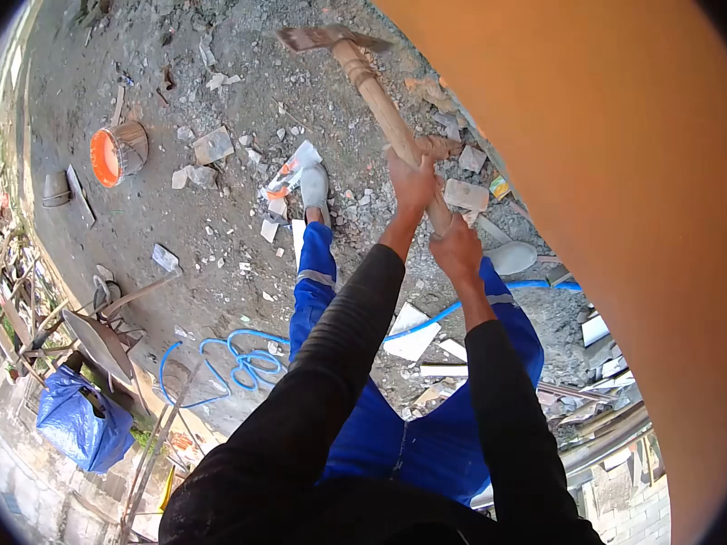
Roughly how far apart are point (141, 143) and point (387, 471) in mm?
1616

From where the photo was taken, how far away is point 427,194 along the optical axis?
1.445 ft

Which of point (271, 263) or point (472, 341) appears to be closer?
point (472, 341)

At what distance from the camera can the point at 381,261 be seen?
0.390 meters

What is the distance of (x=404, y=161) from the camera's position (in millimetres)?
464

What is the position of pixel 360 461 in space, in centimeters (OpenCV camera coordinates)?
(-0.5, 34.5, 42.8)

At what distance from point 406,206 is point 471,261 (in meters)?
0.142

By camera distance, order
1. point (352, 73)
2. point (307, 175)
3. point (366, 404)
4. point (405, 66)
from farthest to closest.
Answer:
point (307, 175)
point (405, 66)
point (366, 404)
point (352, 73)

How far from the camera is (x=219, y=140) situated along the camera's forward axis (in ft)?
3.160

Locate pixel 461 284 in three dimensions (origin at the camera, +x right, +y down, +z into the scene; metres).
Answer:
(0.155, 0.019, 0.423)

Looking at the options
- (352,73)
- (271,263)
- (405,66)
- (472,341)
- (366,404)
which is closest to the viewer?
(472,341)

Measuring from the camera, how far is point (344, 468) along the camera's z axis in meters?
0.413

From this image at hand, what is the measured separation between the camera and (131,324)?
6.937ft

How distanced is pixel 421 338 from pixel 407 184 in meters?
1.050

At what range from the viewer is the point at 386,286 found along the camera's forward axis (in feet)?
1.264

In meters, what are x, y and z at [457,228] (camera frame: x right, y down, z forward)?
(0.164, -0.077, 0.464)

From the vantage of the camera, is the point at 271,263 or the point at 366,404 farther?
the point at 271,263

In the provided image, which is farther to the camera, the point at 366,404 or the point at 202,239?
the point at 202,239

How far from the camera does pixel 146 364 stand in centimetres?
274.1

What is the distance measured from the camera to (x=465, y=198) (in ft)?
2.639

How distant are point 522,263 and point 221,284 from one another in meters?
1.499

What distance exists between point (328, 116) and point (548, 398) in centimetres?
187.3

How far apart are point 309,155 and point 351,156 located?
161 millimetres
